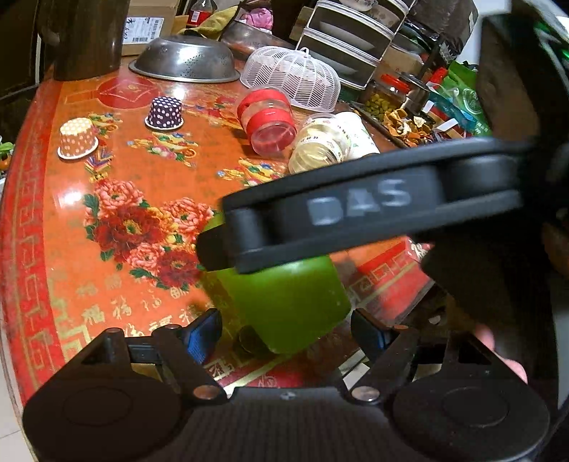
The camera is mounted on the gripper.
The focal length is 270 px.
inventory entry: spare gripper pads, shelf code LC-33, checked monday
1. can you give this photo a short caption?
a black gripper reaches over a green object on a table with a floral orange cover.
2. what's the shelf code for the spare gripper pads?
the shelf code is LC-33.
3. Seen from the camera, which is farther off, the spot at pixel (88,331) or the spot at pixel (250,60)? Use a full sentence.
In this photo, of the spot at pixel (88,331) and the spot at pixel (250,60), the more distant one is the spot at pixel (250,60).
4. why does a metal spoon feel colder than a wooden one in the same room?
metal conducts heat away from your hand faster than wood does, so it feels colder even at the same temperature.
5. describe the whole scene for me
a black gripper is working over a table covered in an orange and red floral pattern, with a green object between its jaws. further back there are small patterned cups, red-lidded jars, a metal bowl and a white basket. the far end of the table is cluttered with stacked containers and colourful packets.
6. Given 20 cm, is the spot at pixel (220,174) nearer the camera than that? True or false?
false
